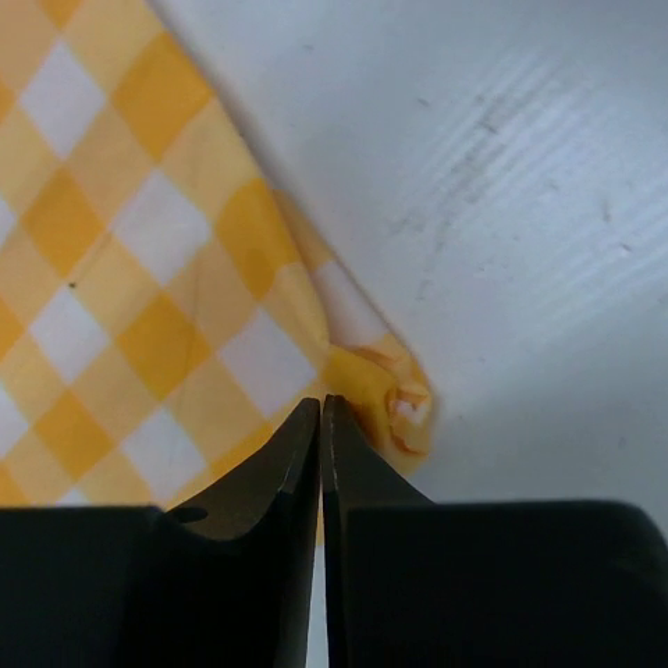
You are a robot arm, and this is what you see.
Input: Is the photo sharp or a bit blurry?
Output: The photo is a bit blurry and soft overall.
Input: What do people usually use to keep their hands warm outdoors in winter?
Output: Gloves or mittens
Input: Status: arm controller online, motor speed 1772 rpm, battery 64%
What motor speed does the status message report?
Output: 1772 rpm
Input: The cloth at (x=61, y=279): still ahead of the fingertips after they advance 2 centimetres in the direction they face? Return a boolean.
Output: true
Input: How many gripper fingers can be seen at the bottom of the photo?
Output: There are two gripper fingers.
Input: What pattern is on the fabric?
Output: Yellow and white checks
